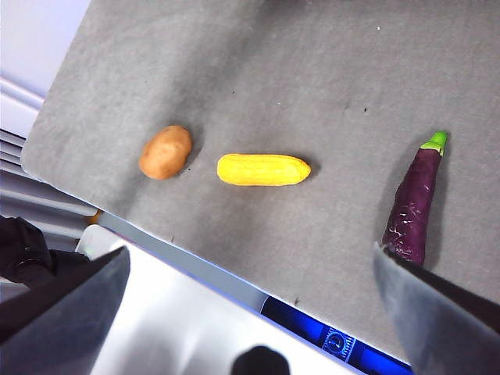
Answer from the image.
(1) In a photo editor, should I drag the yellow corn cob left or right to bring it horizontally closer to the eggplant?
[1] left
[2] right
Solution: [2]
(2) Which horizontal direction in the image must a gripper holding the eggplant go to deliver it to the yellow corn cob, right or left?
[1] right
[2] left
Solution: [2]
